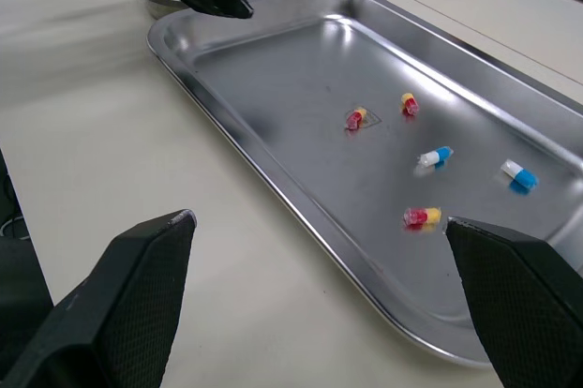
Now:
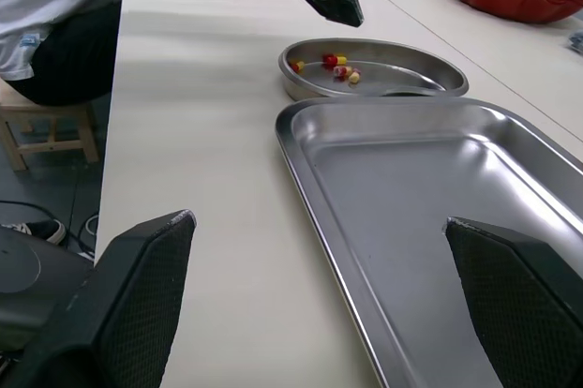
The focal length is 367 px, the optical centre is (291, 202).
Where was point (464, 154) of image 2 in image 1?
[327, 36]
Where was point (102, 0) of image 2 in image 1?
out of view
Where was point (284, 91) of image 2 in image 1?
[147, 13]
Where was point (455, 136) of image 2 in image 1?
[314, 20]
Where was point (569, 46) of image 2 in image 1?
out of view
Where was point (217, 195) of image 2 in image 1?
[114, 115]
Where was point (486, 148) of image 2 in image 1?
[342, 24]
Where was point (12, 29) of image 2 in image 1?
out of view
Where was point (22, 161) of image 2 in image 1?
out of view
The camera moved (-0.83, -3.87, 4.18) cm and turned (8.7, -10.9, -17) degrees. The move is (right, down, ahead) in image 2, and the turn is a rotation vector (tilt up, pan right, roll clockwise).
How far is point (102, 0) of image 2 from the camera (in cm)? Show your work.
In image 1: out of view, so can't triangulate
Depth ≈ 81.6 cm
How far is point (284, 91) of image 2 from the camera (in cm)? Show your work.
In image 1: (147, 13)
Lens distortion: small
With the camera's turn undone = (147, 13) rotated by (-8.7, 10.9, 17) degrees = (275, 64)
Parallax in y = 64 - 91 = -27 px
Pixels from centre = 64 - 202 = -138 px
Depth = (focal length * move down - pixels from centre * move ahead) / parallax = (367 * (-3.87) - (-138) * 4.18) / (-27) = (-1420.29 - (-576.84)) / (-27) = -843.45 / (-27) = 31.2 cm
